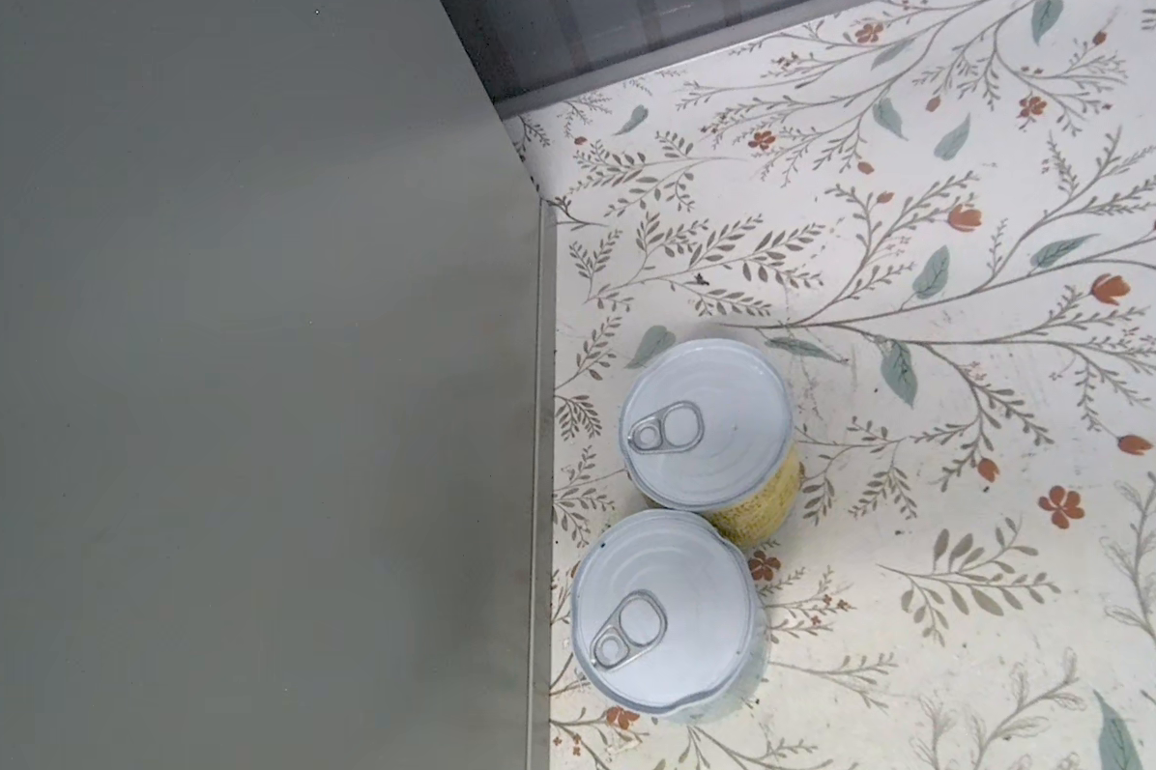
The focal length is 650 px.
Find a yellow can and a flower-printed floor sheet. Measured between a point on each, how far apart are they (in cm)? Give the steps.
Yellow can: at (708, 413), depth ≈ 27.7 cm
Flower-printed floor sheet: at (1133, 233), depth ≈ 31.0 cm
Offset in the image plane ≈ 22.4 cm
Depth offset = 31.0 − 27.7 = 3.3 cm
Distance = √(offset in the image plane² + depth offset²) = √(22.4² + 3.3²) = 22.6 cm
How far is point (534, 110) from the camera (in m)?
0.470
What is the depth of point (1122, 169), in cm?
32.3
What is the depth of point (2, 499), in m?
0.109
